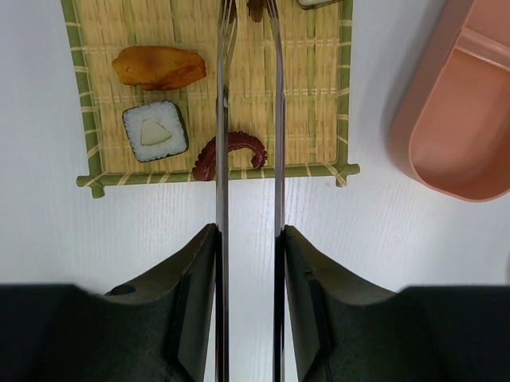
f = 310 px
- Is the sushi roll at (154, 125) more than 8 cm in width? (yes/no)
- no
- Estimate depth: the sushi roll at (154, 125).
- ~230 mm
